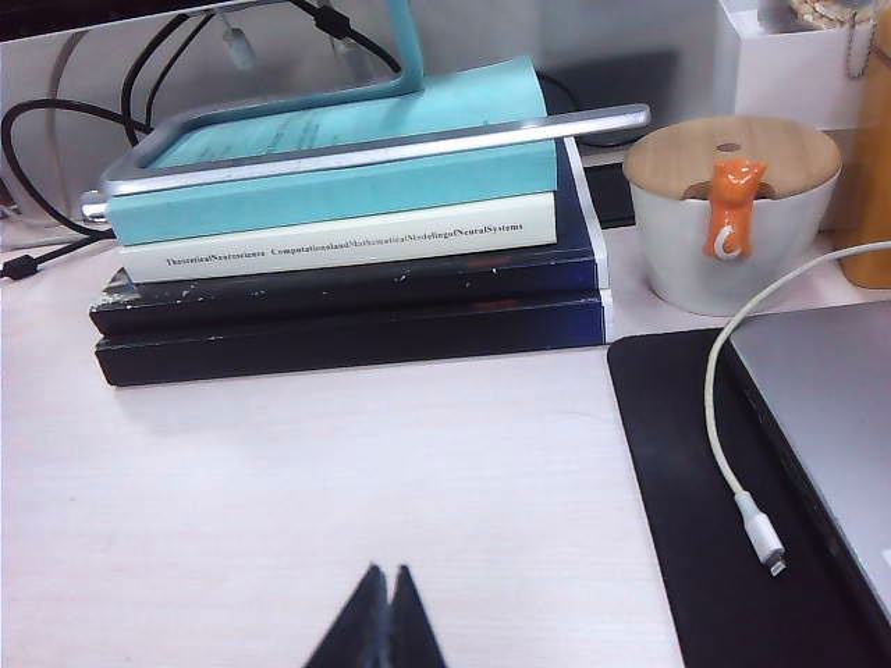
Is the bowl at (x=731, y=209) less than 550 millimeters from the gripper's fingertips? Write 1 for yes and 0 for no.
1
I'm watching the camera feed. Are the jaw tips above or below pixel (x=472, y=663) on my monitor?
above
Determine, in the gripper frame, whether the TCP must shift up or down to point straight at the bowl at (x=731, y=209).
down
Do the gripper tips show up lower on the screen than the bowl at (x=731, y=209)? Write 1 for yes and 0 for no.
1
